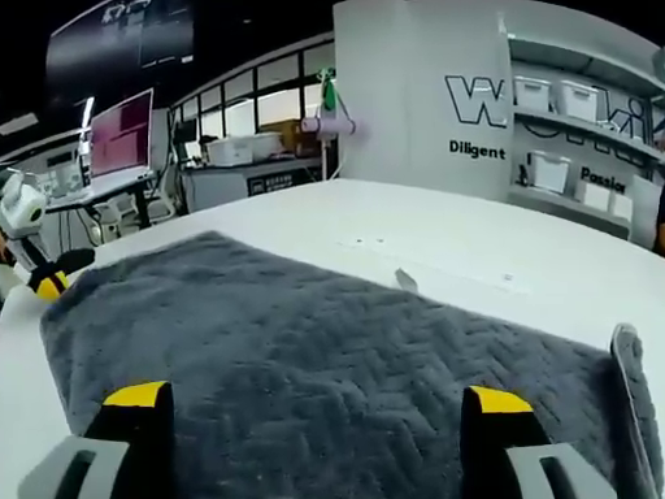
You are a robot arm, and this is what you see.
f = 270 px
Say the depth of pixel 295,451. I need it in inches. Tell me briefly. That's 4.8 in.
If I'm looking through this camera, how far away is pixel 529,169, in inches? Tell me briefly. Somewhere near 67.6 in.
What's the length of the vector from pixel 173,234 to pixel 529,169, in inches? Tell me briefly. Close to 92.2 in.
